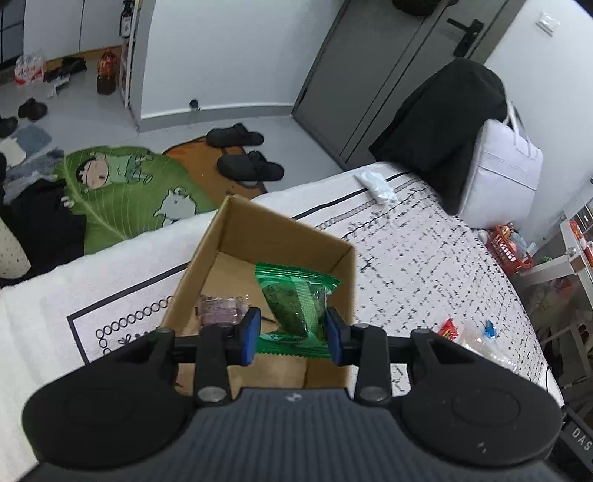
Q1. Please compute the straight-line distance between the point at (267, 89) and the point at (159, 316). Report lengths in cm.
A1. 141

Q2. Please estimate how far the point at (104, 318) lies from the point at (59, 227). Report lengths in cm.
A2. 62

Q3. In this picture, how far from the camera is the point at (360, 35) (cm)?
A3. 106

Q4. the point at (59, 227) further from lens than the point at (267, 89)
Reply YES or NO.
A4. NO

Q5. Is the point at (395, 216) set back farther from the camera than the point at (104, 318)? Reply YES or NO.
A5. YES

